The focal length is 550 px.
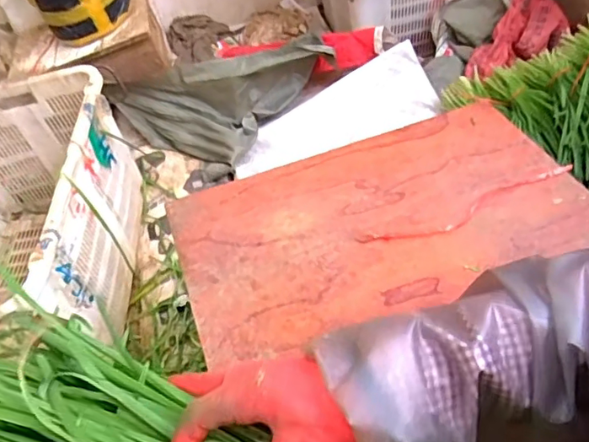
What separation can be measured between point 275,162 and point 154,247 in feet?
1.282

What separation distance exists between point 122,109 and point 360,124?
2.237 ft

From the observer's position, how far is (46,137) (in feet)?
4.620

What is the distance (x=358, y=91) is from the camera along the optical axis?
143.9 centimetres

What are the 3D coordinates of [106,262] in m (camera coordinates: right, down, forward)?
(-0.365, 0.077, 1.109)

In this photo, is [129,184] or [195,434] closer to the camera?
[195,434]

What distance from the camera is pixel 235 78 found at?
1.527 metres

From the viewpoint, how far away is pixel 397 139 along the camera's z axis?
36.67 inches

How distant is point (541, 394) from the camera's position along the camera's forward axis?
13.48 inches

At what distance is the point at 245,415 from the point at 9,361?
18.3cm

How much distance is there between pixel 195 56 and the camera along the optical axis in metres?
1.875

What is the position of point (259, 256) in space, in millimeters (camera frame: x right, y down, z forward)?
(-47, 47, 786)

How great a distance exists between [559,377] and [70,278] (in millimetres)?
826

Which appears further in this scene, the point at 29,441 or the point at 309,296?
the point at 309,296

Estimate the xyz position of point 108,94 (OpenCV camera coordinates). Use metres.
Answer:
(-0.532, -0.370, 1.587)

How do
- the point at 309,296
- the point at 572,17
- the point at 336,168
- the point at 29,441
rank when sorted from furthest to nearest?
1. the point at 572,17
2. the point at 336,168
3. the point at 309,296
4. the point at 29,441

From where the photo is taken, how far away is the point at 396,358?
1.109ft

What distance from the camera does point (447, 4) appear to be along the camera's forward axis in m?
1.534

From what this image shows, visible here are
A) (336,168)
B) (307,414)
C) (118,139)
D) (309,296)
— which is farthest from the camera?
(118,139)

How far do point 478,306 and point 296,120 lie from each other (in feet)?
3.823

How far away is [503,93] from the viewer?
133.6 centimetres

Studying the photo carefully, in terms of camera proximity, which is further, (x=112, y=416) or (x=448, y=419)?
(x=112, y=416)

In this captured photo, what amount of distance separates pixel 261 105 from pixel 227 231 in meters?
0.880
